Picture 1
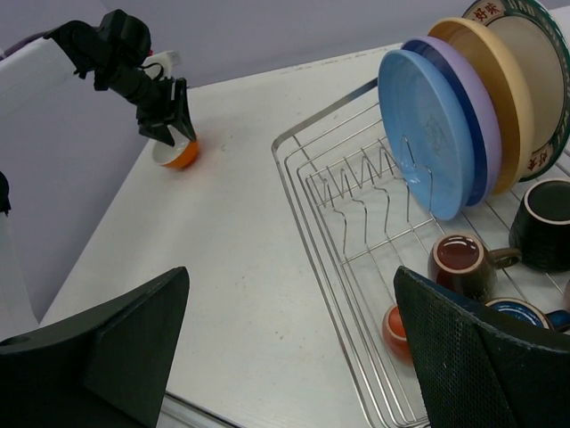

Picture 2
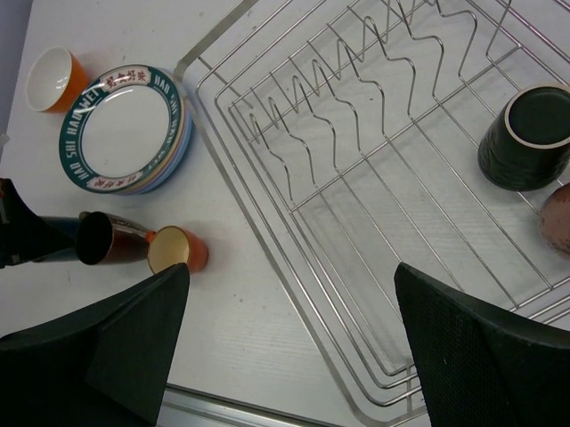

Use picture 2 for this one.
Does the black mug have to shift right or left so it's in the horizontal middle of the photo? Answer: left
